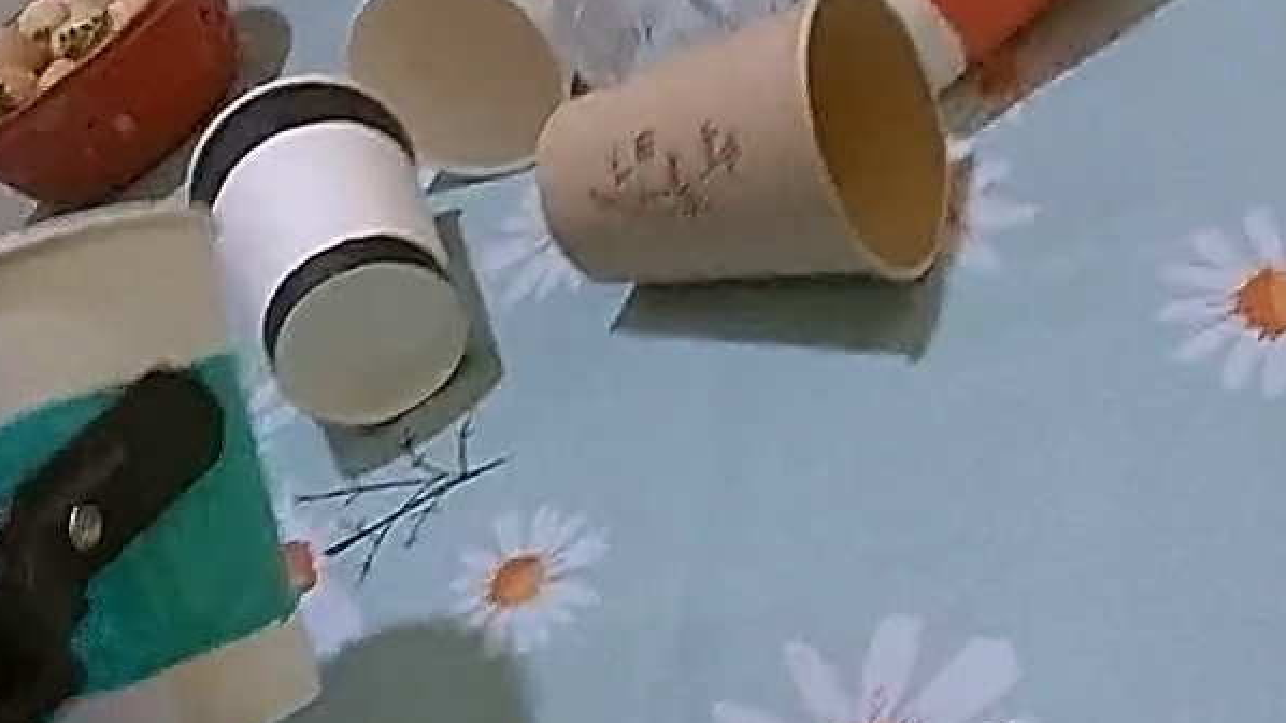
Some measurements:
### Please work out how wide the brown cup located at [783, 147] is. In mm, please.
About 58 mm.

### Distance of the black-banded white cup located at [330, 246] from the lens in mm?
About 348 mm.

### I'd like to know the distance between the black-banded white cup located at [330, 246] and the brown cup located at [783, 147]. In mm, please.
About 129 mm.

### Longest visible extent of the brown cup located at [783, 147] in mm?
About 102 mm.

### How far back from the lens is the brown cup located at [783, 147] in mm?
About 271 mm.

